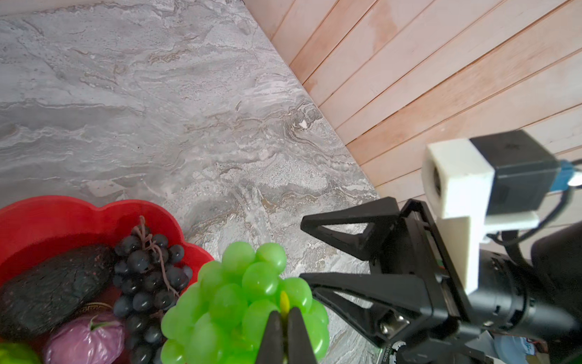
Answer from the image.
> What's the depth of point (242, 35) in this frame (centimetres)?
48.0 cm
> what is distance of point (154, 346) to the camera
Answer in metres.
0.222 m
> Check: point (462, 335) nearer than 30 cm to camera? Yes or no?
Yes
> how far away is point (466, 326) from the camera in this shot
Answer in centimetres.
13.7 cm
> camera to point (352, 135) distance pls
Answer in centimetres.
61.5 cm
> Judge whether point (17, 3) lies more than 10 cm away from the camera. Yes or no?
Yes
